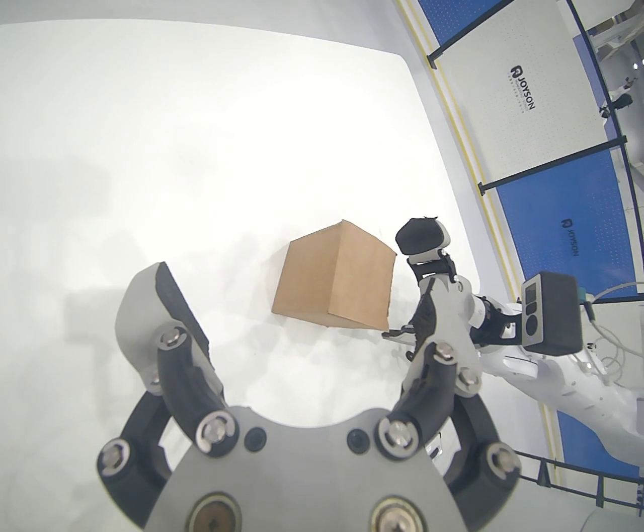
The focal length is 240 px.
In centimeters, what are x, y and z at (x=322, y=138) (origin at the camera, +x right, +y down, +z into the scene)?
(2.0, -17.3, 31.5)

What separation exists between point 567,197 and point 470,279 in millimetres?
2541

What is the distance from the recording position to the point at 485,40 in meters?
1.942

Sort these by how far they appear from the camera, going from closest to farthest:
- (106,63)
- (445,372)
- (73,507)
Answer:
(445,372), (73,507), (106,63)

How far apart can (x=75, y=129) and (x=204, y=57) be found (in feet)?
0.466

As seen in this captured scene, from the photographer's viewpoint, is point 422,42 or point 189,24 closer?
point 189,24

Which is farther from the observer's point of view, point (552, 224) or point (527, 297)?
point (552, 224)

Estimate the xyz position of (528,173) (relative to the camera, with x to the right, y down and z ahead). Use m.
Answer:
(2.112, -0.925, 2.179)

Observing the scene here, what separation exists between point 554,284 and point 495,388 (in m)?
2.559

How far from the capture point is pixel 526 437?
234.4 cm

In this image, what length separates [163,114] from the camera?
7.71 inches

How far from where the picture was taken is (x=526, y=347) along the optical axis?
0.198 metres

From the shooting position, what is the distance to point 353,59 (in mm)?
383

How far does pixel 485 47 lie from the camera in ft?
6.451

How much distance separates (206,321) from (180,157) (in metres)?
0.140

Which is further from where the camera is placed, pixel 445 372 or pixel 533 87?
pixel 533 87

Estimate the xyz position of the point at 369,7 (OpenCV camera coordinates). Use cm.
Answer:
(49.1, -208.1, 176.2)

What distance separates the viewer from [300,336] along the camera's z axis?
256 millimetres

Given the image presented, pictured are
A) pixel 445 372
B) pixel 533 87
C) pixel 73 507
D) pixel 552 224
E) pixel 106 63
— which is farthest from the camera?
pixel 552 224

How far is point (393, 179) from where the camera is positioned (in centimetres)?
41.6

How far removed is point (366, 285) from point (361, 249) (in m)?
0.031

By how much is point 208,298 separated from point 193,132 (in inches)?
5.85

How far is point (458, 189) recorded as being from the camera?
2273mm
